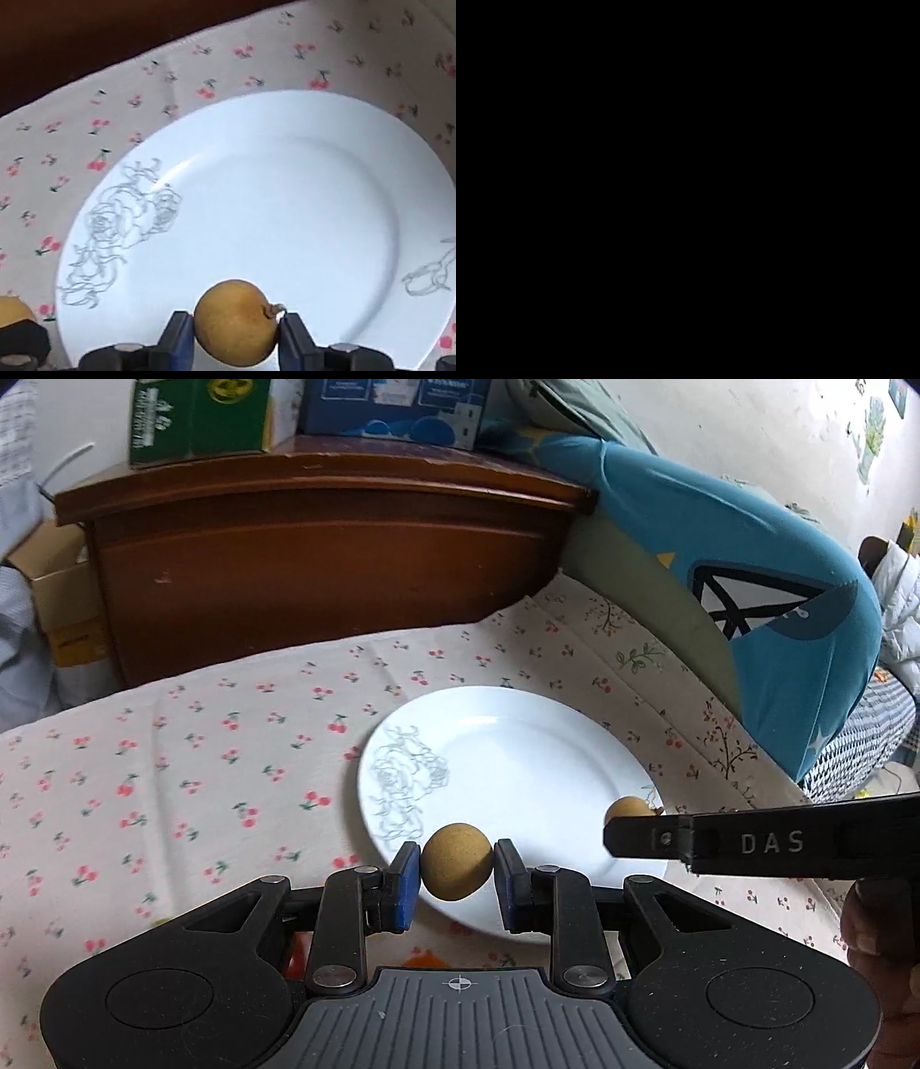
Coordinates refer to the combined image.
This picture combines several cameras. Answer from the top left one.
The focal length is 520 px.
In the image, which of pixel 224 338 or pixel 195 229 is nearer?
pixel 224 338

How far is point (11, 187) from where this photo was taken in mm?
348

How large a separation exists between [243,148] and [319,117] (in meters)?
0.047

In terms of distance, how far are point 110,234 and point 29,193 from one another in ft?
0.318

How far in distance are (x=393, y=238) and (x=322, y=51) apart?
161 millimetres

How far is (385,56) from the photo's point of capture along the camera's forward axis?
0.313 meters

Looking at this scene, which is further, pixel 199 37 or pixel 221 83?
pixel 199 37

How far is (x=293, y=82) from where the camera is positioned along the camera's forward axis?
0.330 metres

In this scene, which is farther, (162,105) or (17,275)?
(162,105)

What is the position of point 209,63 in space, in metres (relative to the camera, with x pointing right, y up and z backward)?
(-0.014, 0.088, -0.365)

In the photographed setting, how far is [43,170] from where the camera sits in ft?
1.141

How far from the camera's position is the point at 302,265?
239mm

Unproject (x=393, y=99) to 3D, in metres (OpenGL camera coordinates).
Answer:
(0.098, 0.052, -0.295)

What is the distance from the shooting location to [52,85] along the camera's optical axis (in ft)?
1.498

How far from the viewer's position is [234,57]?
36.1 centimetres

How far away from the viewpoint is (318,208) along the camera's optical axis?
10.09 inches

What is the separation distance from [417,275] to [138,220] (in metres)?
0.154
